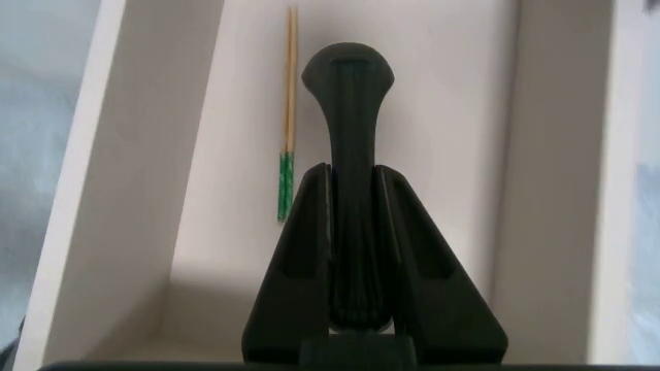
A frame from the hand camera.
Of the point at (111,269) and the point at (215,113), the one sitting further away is the point at (215,113).
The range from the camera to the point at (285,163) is 37.5 centimeters.
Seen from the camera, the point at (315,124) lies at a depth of 38.1 centimeters.
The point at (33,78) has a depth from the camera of 53.2 centimeters.
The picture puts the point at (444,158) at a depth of 34.3 centimeters.
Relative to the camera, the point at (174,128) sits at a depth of 33.5 centimeters.
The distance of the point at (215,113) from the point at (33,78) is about 38.9 centimeters.
